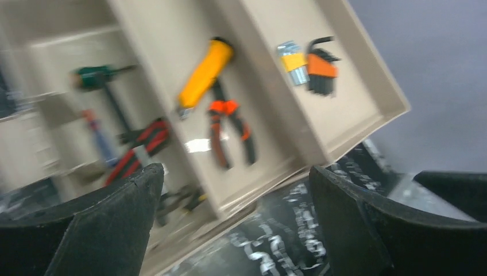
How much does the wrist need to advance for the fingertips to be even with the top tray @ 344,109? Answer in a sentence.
Looking down the gripper's axis, the fingertips are behind the top tray @ 344,109 by 7.2 in.
